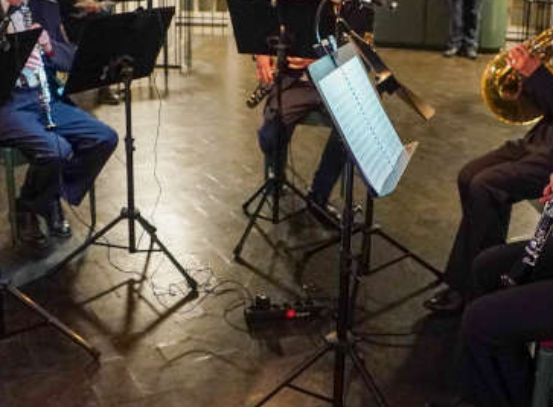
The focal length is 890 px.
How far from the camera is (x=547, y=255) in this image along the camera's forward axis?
262 centimetres

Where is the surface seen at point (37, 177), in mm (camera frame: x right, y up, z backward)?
(-1053, 116, -3957)

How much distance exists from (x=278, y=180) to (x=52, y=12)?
1.33 metres

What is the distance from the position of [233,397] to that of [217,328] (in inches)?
19.3

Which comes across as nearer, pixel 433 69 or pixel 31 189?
pixel 31 189

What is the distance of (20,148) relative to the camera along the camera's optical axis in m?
3.91

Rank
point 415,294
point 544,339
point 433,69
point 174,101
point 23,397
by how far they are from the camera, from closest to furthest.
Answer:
point 544,339, point 23,397, point 415,294, point 174,101, point 433,69

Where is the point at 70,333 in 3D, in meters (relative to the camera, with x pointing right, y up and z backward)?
(-0.71, -0.45, -3.14)

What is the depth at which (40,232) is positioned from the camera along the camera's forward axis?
13.9ft

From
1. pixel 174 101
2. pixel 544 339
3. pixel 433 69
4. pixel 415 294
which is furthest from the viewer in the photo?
pixel 433 69

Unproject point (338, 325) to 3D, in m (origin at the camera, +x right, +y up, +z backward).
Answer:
(0.19, -0.36, -2.69)

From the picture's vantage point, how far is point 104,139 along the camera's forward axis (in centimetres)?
410

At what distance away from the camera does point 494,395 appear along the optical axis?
8.00 ft

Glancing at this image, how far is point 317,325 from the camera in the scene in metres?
3.42

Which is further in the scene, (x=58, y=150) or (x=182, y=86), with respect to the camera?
(x=182, y=86)

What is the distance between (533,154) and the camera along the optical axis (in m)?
3.43

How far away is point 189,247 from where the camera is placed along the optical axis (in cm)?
416

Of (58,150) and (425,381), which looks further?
(58,150)

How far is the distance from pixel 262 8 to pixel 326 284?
1.21 meters

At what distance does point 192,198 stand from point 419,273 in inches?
57.1

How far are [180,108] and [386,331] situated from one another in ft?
13.1

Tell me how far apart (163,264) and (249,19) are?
114 cm

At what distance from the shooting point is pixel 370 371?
123 inches
